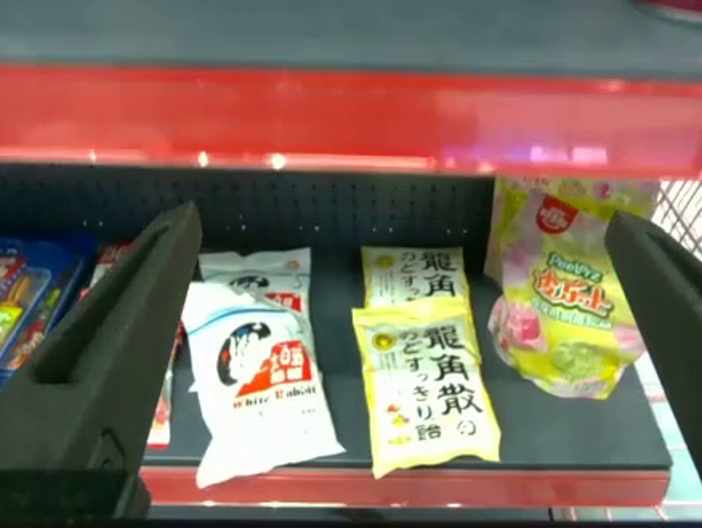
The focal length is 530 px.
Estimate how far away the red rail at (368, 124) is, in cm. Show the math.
True span: about 3.8 cm
Edge pixels: (367, 171), (370, 73)
Apparent span = sqrt((370 - 367)^2 + (171 - 73)^2) = 98 px
Distance from the camera = focal length * true span / apparent span = 530 * 3.8 / 98 = 20.6 cm
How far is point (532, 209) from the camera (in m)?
0.503
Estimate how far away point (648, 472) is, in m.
0.502
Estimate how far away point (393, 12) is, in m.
0.242
